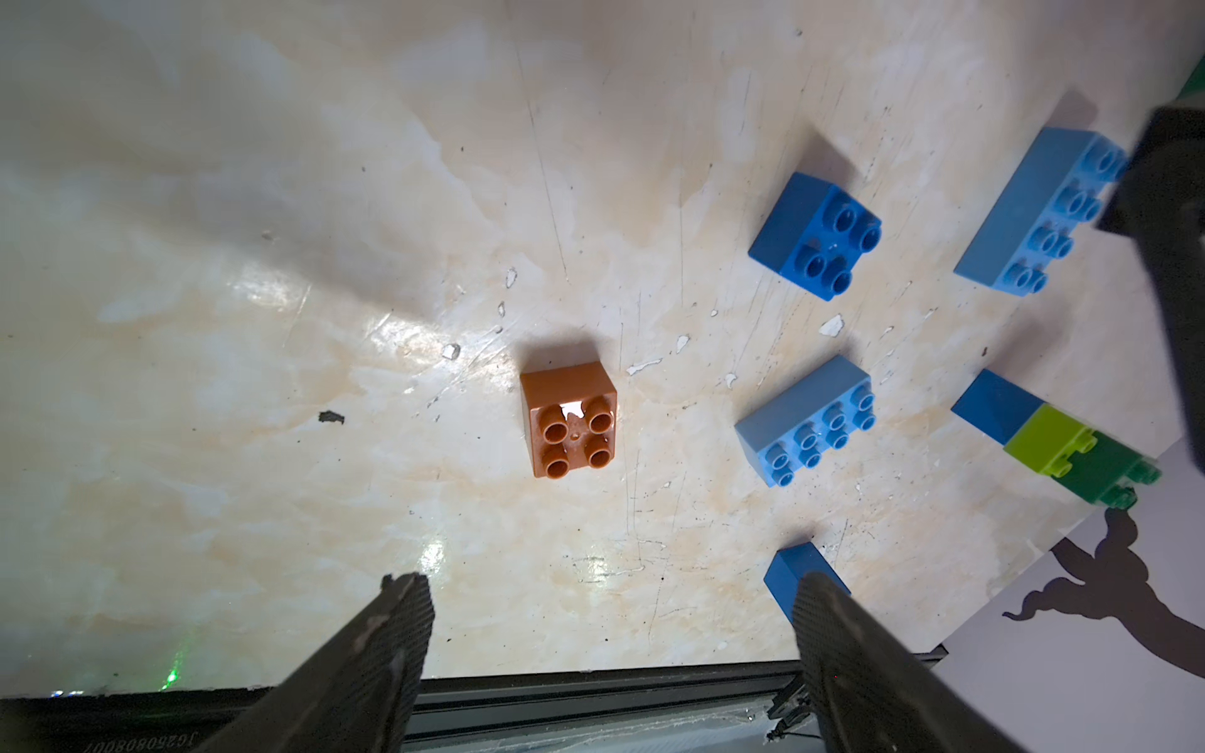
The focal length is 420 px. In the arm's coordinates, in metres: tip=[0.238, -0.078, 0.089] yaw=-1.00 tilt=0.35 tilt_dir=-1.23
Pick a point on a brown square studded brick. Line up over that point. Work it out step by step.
Brown square studded brick: pixel (571, 403)
Going straight down, the gripper lands at: (550, 435)
Error right in the picture ≈ 0.008 m
Error up in the picture ≈ 0.007 m
Picture right, in the arm's axes = (cos(yaw), sin(yaw)) = (cos(-1.00), sin(-1.00)) = (0.540, -0.841)
Picture up, in the arm's axes = (-sin(yaw), cos(yaw)) = (0.841, 0.540)
Move = error right · picture right + error up · picture up = 0.008 · (0.540, -0.841) + 0.007 · (0.841, 0.540) = (0.010, -0.003) m
Target = tip + move = (0.238, -0.078) + (0.010, -0.003) = (0.248, -0.081) m
Distance to move = √(0.010² + (-0.003)²) = 0.010 m
Already lined up (within 0.02 m)? 0.010 < 0.02, so yes
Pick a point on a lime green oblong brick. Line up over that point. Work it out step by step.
Lime green oblong brick: pixel (1052, 435)
Going straight down, the gripper lands at: (550, 435)
Error right in the picture ≈ 0.260 m
Error up in the picture ≈ -0.056 m
Picture right, in the arm's axes = (cos(yaw), sin(yaw)) = (cos(-1.00), sin(-1.00)) = (0.540, -0.841)
Picture up, in the arm's axes = (-sin(yaw), cos(yaw)) = (0.841, 0.540)
Move = error right · picture right + error up · picture up = 0.260 · (0.540, -0.841) + (-0.056) · (0.841, 0.540) = (0.093, -0.249) m
Target = tip + move = (0.238, -0.078) + (0.093, -0.249) = (0.331, -0.327) m
Distance to move = √(0.093² + (-0.249)²) = 0.266 m
Already lined up (within 0.02 m)? 0.266 ≥ 0.02, so no
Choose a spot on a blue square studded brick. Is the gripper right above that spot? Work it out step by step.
Blue square studded brick: pixel (818, 233)
Going straight down, the gripper lands at: (550, 435)
Error right in the picture ≈ 0.096 m
Error up in the picture ≈ 0.052 m
Picture right, in the arm's axes = (cos(yaw), sin(yaw)) = (cos(-1.00), sin(-1.00)) = (0.540, -0.841)
Picture up, in the arm's axes = (-sin(yaw), cos(yaw)) = (0.841, 0.540)
Move = error right · picture right + error up · picture up = 0.096 · (0.540, -0.841) + 0.052 · (0.841, 0.540) = (0.096, -0.053) m
Target = tip + move = (0.238, -0.078) + (0.096, -0.053) = (0.334, -0.131) m
Distance to move = √(0.096² + (-0.053)²) = 0.110 m
Lined up (within 0.02 m)? 0.110 ≥ 0.02, so no
